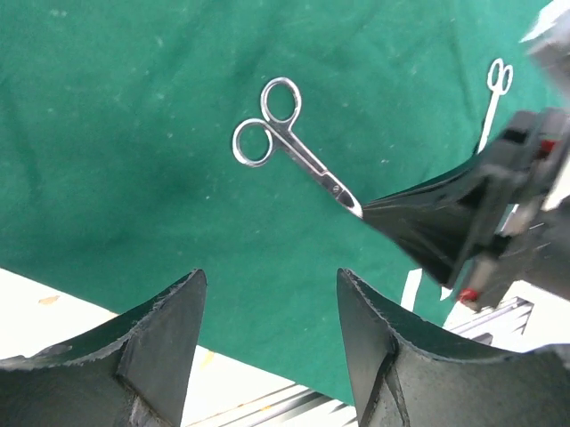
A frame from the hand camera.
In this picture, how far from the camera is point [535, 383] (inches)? 1.5 in, roughly.
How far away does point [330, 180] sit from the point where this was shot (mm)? Depth: 244 mm.
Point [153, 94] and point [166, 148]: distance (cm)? 2.5 cm or so.
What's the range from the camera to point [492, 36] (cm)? 31.1 cm or so.
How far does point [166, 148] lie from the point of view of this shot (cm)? I'd estimate 17.0 cm.
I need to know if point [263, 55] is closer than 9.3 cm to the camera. No.
